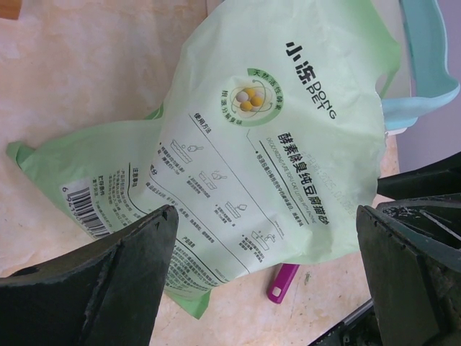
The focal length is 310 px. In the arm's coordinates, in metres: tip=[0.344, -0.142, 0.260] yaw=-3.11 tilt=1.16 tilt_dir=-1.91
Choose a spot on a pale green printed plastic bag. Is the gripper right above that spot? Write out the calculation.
Pale green printed plastic bag: pixel (255, 151)
Going straight down, the gripper lands at: (117, 217)
Gap right in the image ≈ 0.058 m
Gap up in the image ≈ 0.052 m
Image right, in the arm's axes = (cos(yaw), sin(yaw)) = (cos(-3.11), sin(-3.11)) = (-1.000, -0.032)
Image up, in the arm's axes = (-sin(yaw), cos(yaw)) = (0.032, -1.000)
Move = gap right · image right + gap up · image up = 0.058 · (-1.000, -0.032) + 0.052 · (0.032, -1.000) = (-0.056, -0.054) m
Goal = tip + move = (0.344, -0.142) + (-0.056, -0.054) = (0.288, -0.196) m
Length of the move = √((-0.056)² + (-0.054)²) = 0.078 m
Lined up (within 0.02 m)? 0.078 ≥ 0.02, so no
